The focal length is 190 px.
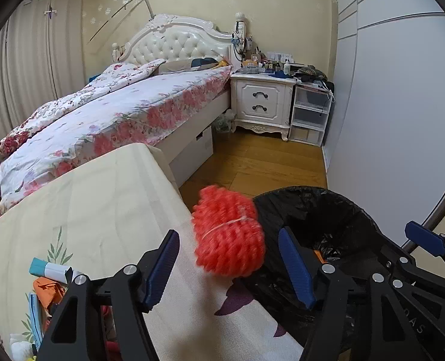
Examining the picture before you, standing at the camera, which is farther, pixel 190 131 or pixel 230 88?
pixel 230 88

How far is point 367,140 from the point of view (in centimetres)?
57.2

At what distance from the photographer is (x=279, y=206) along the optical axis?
0.295 metres

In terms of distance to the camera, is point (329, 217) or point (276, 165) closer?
point (329, 217)

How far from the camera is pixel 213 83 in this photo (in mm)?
1138

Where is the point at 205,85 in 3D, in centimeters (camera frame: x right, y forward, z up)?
(-11.2, 105.5, 59.7)

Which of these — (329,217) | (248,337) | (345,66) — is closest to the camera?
(248,337)

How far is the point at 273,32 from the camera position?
4.324ft

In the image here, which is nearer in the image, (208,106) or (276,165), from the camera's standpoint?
(208,106)

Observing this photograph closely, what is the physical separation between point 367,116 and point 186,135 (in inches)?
36.74

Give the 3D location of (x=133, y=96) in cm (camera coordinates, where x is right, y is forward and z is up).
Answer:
(-46.0, 80.2, 43.9)

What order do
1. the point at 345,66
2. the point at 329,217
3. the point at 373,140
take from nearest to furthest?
the point at 329,217, the point at 373,140, the point at 345,66

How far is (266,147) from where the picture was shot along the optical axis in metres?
1.488

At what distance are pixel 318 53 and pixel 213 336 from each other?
2.009 m

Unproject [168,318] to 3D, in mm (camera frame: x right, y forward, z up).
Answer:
(-40, 103, -100)

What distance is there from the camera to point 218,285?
0.408 ft

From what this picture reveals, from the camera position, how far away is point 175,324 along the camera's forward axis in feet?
0.326

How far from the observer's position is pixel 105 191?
21.2 cm

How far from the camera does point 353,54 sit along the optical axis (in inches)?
26.51

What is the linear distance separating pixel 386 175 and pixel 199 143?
41.64 inches

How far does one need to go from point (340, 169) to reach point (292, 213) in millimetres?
804

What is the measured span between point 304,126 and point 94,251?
1.635 meters

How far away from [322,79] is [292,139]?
632 mm
